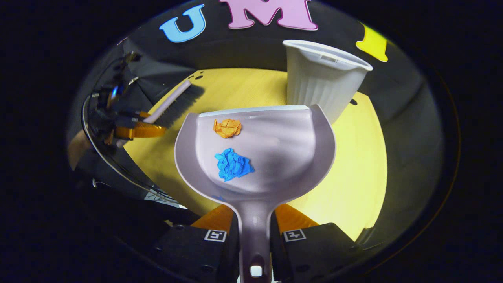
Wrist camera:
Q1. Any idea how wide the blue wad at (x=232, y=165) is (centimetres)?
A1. About 4.1 centimetres across.

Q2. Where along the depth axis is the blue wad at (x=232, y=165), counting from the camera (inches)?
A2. The camera is 6.1 inches from the blue wad at (x=232, y=165).

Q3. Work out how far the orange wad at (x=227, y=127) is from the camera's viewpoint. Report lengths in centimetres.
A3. 17.3 centimetres, roughly.

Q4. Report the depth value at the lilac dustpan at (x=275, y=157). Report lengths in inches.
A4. Around 6.2 inches.

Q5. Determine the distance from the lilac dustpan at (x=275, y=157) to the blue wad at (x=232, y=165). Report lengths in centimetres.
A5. That's roughly 5.5 centimetres.

